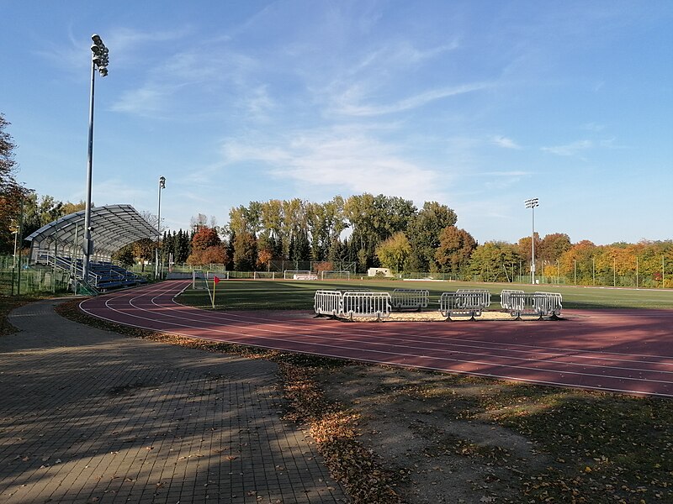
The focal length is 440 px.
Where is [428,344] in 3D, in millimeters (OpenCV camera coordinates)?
(2752, 2777, 13102)

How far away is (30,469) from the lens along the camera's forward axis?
4.57 m

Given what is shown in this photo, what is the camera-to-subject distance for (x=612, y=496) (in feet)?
13.8

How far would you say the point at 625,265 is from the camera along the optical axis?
243 feet

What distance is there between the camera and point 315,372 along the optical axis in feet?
30.7

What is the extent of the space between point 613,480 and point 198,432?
4828 mm

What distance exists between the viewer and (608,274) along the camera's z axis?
75375mm

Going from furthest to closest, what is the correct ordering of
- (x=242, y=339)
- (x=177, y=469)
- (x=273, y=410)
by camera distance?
(x=242, y=339) → (x=273, y=410) → (x=177, y=469)

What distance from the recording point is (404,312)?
2158 cm

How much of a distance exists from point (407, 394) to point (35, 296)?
27.6 metres

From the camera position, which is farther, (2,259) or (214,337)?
(2,259)

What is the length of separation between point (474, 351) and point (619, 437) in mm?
6367

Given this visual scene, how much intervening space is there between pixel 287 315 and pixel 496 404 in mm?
13904

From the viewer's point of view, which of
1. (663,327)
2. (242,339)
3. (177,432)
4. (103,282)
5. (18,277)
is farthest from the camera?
(103,282)

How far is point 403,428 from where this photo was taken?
19.7 ft

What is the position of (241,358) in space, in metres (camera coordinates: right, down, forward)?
(-2.33, 2.62, 10.79)

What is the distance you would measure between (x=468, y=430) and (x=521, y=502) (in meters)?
1.92

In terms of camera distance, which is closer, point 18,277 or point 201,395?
point 201,395

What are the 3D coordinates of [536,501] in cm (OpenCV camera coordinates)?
(187, 233, 411)

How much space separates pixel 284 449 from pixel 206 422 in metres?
1.48

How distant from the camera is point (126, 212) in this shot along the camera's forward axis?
117 feet

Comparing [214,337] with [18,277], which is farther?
[18,277]

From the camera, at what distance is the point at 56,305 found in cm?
2269
